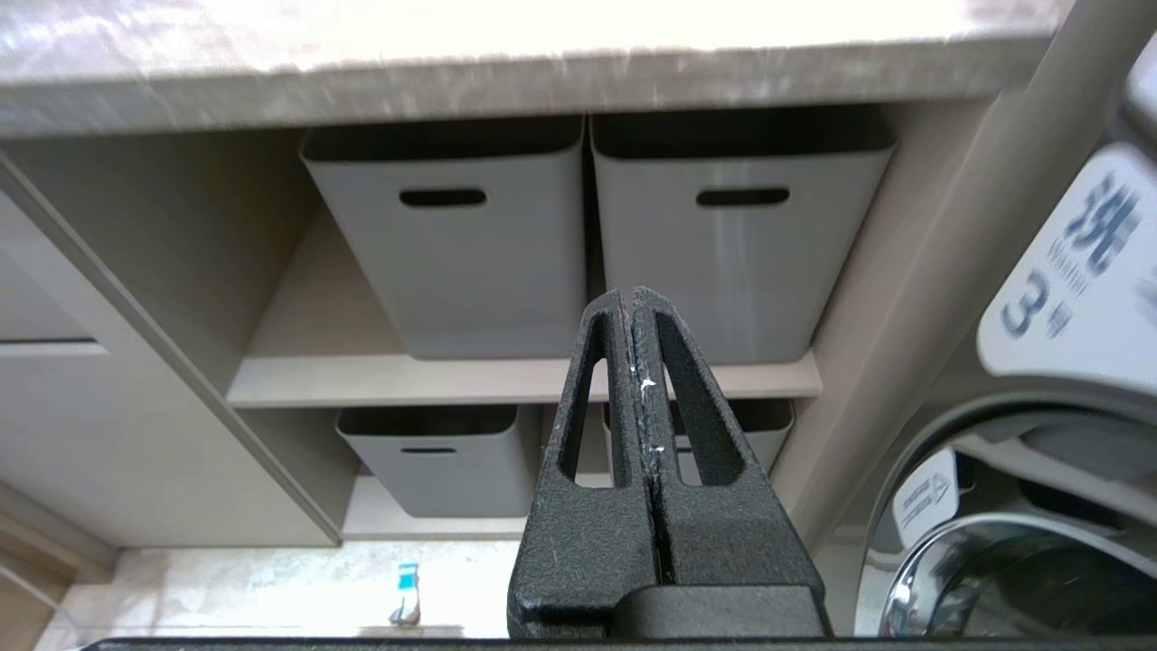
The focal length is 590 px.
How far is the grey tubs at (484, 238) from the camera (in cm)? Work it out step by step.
Physical span ~ 23.3 cm
Edges: (347, 241), (584, 236)
Span in pixels = sqrt((584 - 347)**2 + (241 - 236)**2) = 237 px
Distance = focal length * physical span / span in pixels = 590 * 23.3 / 237 = 58.0 cm
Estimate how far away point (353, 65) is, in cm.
34.9
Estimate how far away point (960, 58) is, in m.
0.343
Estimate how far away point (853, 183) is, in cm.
49.3
